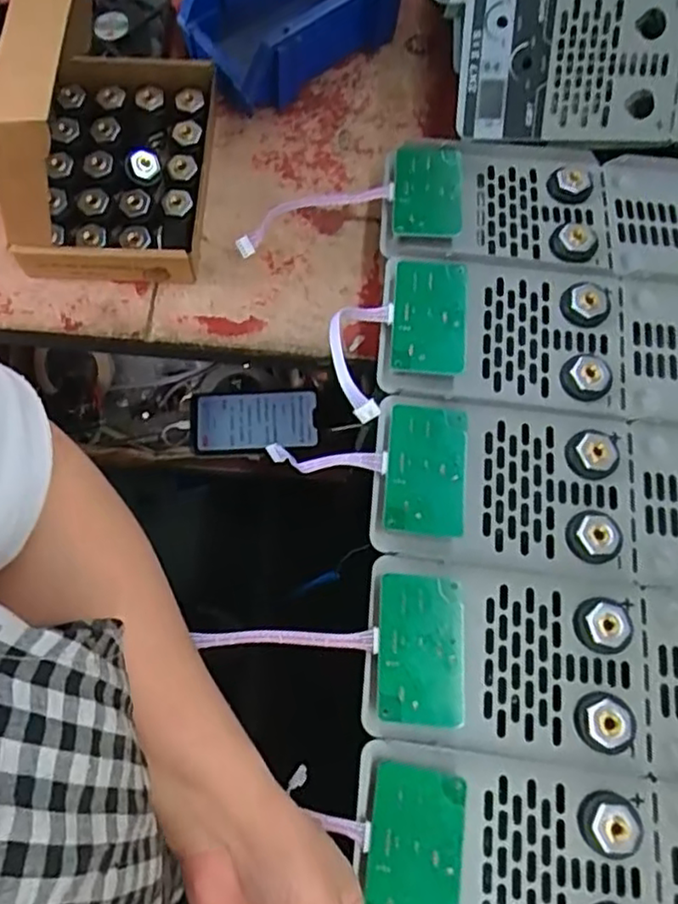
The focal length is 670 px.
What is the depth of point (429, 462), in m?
0.396
